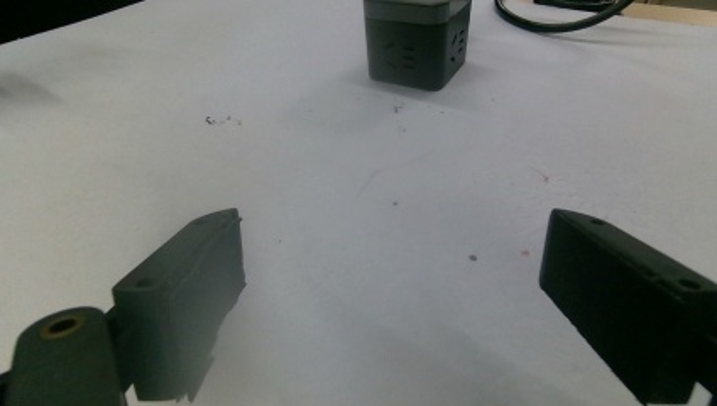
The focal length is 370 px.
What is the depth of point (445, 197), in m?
0.181
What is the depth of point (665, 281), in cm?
6.4
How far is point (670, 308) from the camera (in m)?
0.061
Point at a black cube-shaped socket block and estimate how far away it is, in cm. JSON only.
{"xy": [416, 29], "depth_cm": 23.0}
